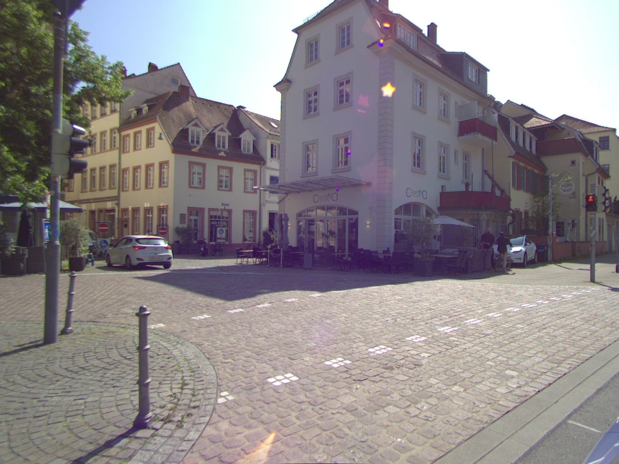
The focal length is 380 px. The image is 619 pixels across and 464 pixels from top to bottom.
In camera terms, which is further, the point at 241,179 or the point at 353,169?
the point at 241,179

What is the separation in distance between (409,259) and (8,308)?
12900 millimetres

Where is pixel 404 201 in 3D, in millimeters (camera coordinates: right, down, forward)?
(4940, -1525, 19795)

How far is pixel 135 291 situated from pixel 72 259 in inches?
305

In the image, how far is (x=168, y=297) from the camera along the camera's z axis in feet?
29.1

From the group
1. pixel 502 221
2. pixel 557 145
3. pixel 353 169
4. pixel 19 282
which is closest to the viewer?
pixel 19 282

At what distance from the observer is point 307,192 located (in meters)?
23.1

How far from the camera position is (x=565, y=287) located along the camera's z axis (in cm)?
1062

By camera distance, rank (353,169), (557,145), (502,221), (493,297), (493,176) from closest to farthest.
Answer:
(493,297)
(353,169)
(502,221)
(493,176)
(557,145)

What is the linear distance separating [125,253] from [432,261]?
12.7 m

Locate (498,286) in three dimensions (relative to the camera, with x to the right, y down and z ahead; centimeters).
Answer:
(537, 149, 1074)

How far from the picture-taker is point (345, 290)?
9576 mm

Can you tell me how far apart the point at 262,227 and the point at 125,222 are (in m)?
12.1

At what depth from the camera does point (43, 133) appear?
12164mm

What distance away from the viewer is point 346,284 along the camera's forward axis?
428 inches

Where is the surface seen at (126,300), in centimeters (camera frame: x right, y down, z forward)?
(-396, 143, 848)

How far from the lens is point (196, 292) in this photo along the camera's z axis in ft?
31.1

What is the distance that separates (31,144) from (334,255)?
42.7 feet

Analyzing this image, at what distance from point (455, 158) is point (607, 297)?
53.6ft

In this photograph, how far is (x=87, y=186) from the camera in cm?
3790

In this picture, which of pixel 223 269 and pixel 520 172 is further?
pixel 520 172

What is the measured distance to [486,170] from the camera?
2618cm

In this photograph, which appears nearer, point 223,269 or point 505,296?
point 505,296
